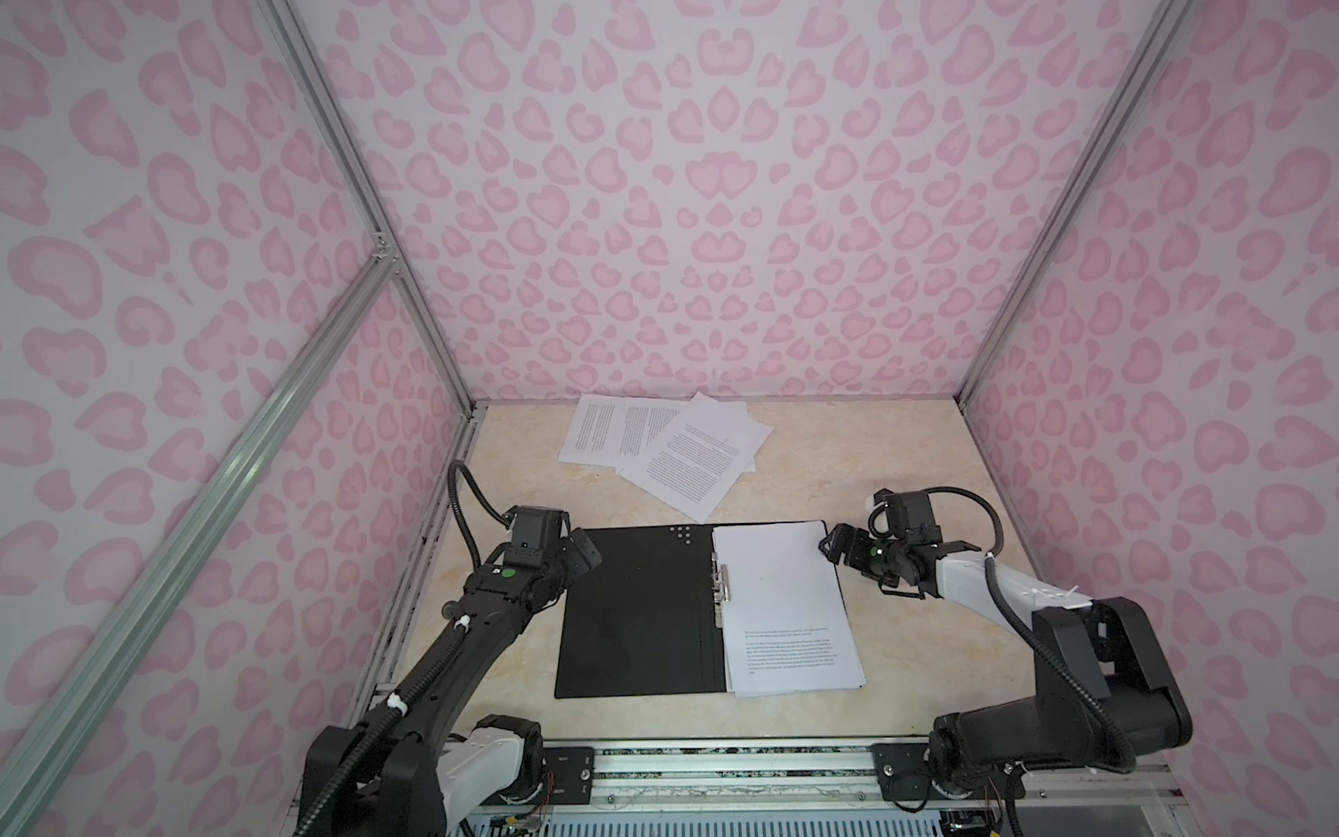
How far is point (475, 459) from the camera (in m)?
1.14
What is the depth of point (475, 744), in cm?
59.5
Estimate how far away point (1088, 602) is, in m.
0.49
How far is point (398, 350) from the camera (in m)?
1.02
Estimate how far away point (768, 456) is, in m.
1.13
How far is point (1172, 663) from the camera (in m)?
0.75
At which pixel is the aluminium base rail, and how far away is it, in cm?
(811, 775), 75.7 cm
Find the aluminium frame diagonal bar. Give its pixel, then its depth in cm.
(381, 265), 90.6 cm
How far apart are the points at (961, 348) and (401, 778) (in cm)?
121.5
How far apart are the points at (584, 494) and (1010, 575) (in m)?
0.77
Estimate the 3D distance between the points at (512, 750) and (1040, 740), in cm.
57.0
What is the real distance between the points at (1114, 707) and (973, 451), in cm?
79.3
